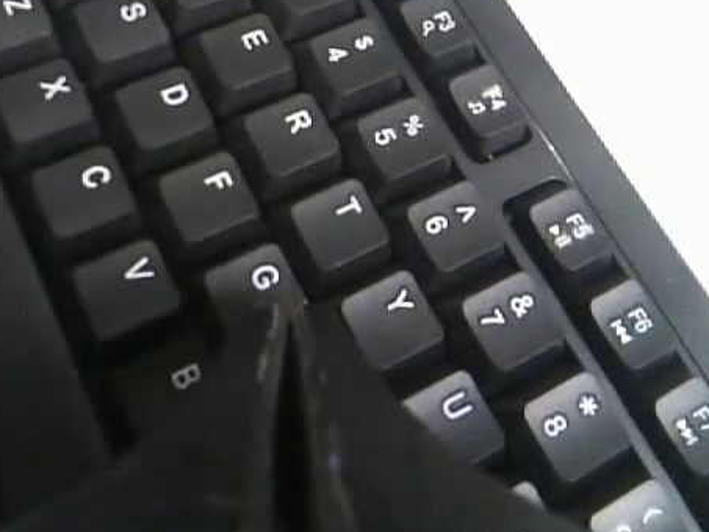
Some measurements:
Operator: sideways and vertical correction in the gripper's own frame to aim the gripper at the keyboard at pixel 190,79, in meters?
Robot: Left: 0.018 meters, up: 0.042 meters.
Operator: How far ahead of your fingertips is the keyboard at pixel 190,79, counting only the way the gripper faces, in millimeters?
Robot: 41 millimeters.
